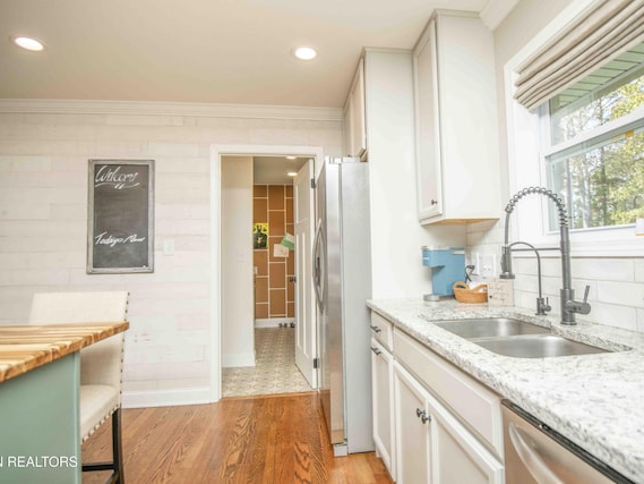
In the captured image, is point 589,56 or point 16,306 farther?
point 16,306

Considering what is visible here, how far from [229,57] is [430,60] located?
1.27m

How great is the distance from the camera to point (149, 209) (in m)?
2.88

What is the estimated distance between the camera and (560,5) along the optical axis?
54.9 inches

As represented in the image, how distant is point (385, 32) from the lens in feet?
6.69

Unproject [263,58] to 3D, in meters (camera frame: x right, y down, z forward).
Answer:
(-0.38, -1.20, 2.31)

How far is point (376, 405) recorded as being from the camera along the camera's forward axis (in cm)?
190

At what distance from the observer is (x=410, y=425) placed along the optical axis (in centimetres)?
138

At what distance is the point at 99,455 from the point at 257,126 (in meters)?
2.54

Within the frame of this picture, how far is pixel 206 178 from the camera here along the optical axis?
2959 millimetres

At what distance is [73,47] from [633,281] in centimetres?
304

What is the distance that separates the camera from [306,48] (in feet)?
7.18

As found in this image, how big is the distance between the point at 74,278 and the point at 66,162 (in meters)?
0.93

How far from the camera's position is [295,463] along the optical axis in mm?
1947

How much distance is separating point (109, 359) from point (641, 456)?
1863 millimetres

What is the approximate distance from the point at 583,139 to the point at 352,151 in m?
1.50

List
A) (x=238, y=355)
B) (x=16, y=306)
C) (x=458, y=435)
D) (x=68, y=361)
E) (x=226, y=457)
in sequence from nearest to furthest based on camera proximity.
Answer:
(x=458, y=435) < (x=68, y=361) < (x=226, y=457) < (x=16, y=306) < (x=238, y=355)

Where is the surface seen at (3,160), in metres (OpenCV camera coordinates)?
(-2.51, -0.64, 2.89)

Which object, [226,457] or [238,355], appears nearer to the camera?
[226,457]

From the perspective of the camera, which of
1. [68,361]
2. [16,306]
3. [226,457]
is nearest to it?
[68,361]

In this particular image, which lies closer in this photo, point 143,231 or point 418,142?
point 418,142

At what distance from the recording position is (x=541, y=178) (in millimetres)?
1685

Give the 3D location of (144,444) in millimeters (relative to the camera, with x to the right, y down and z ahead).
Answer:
(-1089, 1248, 2214)
